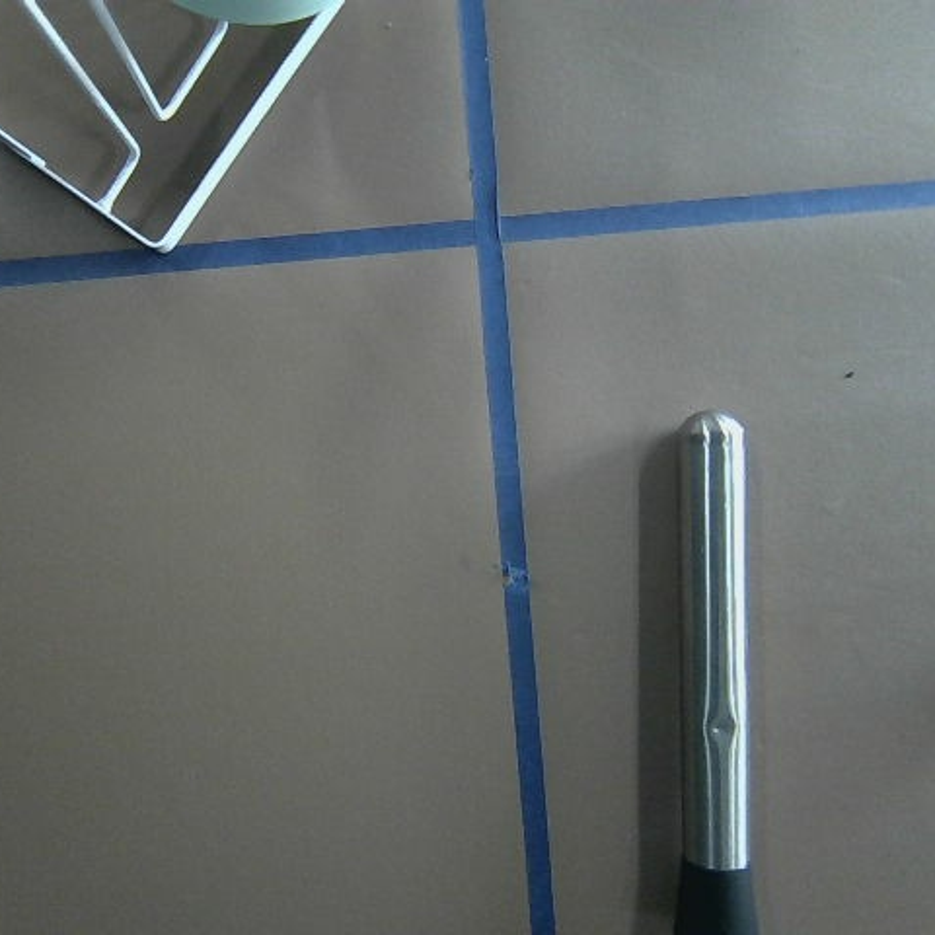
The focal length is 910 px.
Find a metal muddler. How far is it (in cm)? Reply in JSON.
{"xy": [715, 877], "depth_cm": 34.3}
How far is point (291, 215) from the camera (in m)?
0.341
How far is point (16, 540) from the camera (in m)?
0.347
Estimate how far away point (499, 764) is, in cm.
35.9
